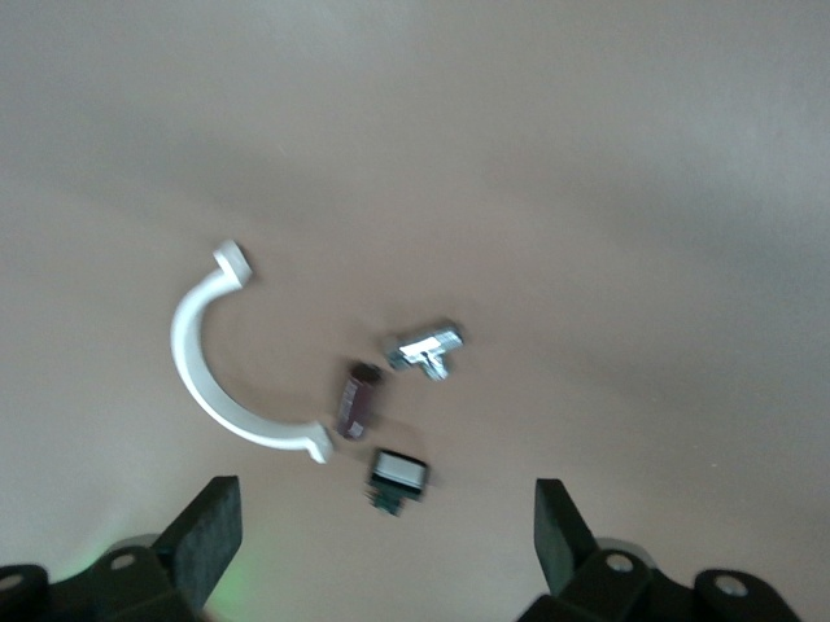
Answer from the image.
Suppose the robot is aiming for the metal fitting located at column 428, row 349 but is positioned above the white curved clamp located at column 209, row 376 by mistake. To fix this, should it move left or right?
right
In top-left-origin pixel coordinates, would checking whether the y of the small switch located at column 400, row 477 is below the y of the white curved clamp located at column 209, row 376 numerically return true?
no
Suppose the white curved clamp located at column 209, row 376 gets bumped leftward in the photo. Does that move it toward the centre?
no
